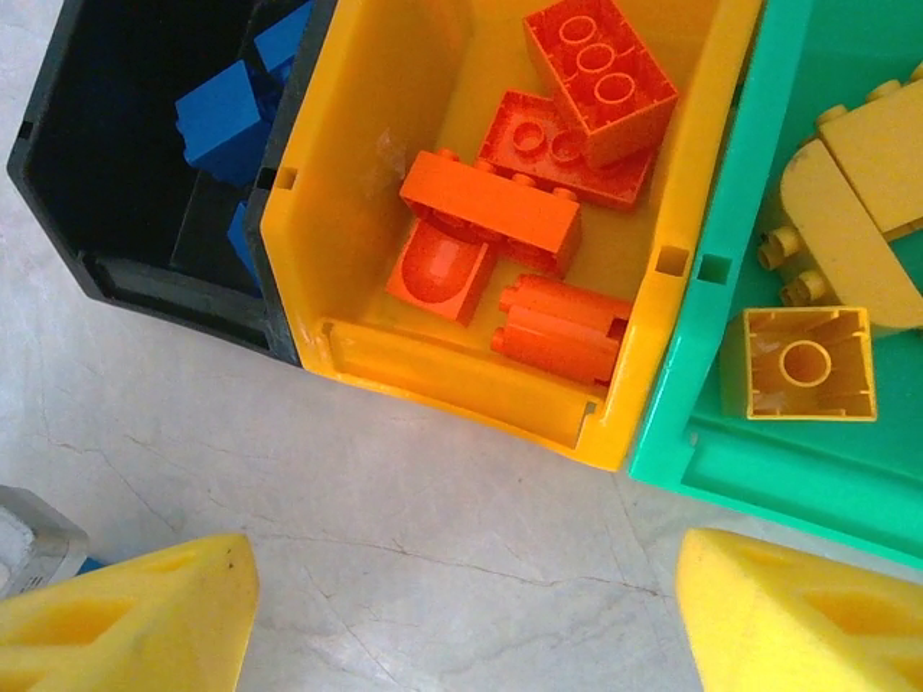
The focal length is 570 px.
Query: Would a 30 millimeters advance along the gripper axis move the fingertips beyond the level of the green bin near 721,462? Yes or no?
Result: no
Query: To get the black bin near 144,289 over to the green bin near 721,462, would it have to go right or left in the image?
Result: right
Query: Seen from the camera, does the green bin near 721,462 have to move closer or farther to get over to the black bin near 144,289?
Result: farther
